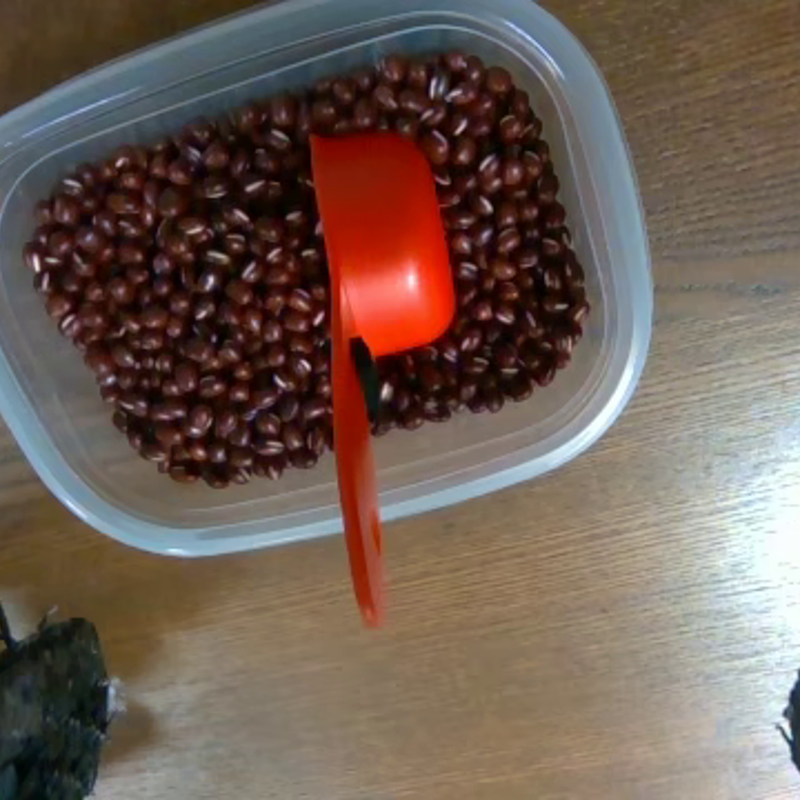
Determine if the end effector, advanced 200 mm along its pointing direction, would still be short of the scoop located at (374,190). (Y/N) N
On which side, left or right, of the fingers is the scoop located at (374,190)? left
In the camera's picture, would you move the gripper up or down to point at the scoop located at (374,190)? up
